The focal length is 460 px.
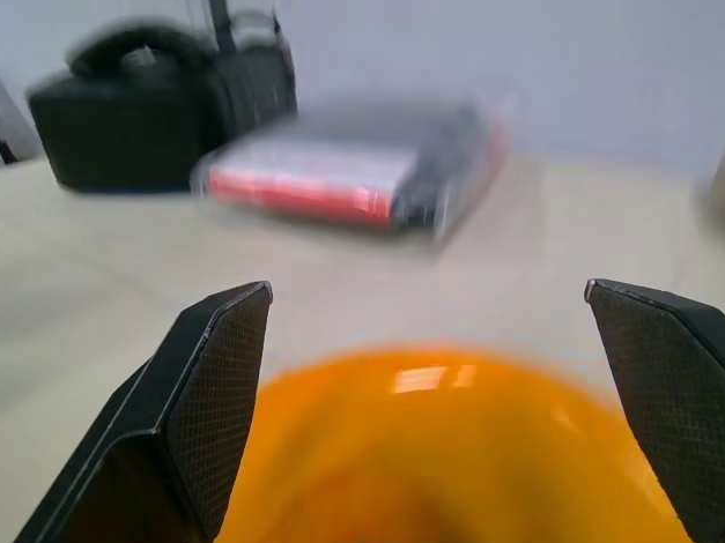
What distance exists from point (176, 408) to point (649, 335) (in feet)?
0.252

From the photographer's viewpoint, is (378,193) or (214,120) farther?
(214,120)

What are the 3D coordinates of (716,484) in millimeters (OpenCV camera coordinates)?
(50, 30, 64)

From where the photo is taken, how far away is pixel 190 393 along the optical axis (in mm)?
62

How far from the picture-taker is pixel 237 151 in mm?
409

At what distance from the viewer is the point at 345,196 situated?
12.91 inches

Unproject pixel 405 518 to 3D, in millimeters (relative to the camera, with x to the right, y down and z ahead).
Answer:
(15, 86, 157)

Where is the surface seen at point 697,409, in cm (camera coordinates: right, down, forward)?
(5.0, 2.1, 6.8)

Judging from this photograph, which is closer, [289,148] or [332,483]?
[332,483]

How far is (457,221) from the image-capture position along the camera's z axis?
369mm

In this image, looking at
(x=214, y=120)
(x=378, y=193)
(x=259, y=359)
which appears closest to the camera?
(x=259, y=359)

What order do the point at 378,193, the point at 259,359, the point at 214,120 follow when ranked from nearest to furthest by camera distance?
1. the point at 259,359
2. the point at 378,193
3. the point at 214,120

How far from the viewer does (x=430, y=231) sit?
351 mm

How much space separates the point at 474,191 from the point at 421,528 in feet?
0.993

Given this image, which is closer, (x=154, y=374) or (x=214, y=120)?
(x=154, y=374)

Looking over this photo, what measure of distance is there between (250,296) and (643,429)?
76mm

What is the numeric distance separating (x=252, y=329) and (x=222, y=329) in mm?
14

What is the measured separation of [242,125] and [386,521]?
40.8 centimetres

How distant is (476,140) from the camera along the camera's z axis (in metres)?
0.430

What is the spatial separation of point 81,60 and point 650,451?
20.84 inches

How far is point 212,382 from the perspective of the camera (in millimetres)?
69

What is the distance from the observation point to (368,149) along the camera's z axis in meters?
0.392

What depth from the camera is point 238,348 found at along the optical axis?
80mm
